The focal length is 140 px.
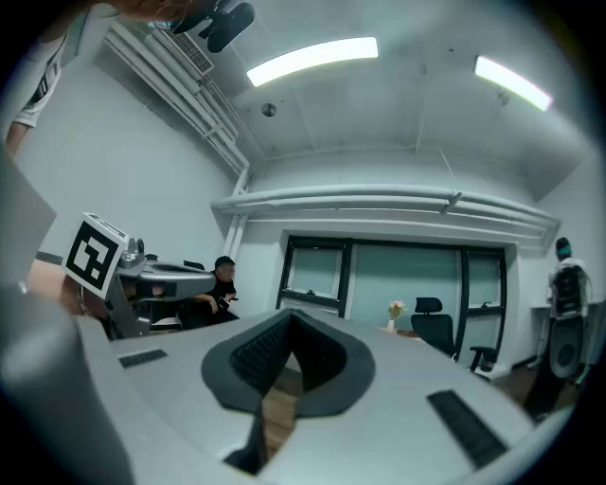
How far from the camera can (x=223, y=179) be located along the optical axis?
7.149 ft

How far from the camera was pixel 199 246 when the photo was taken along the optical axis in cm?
187.1

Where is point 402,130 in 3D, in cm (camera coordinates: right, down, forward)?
(150.3, -161.5, 147.0)

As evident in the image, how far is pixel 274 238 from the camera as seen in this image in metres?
2.032

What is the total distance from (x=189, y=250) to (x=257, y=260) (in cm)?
98.5

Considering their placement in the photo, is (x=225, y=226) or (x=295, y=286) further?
(x=225, y=226)

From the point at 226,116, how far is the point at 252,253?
205.6cm

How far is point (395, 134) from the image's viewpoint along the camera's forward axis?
1583 mm

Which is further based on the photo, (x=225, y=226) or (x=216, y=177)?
(x=225, y=226)

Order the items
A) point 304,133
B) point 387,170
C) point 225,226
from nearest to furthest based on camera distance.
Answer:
point 387,170 → point 304,133 → point 225,226

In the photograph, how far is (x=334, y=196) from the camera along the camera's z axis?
5.012 feet

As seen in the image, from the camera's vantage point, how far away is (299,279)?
209.4 cm

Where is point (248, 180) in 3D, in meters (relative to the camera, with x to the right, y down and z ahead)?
(-0.916, -1.130, 2.419)

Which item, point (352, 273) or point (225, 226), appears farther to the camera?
point (225, 226)

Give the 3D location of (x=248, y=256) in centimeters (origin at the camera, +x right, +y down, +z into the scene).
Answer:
(-75.8, 21.3, 209.1)

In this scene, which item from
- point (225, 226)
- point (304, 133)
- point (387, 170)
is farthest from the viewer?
point (225, 226)

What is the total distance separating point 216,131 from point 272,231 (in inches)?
64.91

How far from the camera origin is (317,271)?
6.700 ft

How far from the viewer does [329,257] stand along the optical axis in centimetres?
204.0

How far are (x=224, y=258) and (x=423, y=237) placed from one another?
2.386m

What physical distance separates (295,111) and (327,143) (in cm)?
71.4

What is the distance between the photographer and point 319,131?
6.070 feet

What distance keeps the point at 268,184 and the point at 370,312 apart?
2451 mm
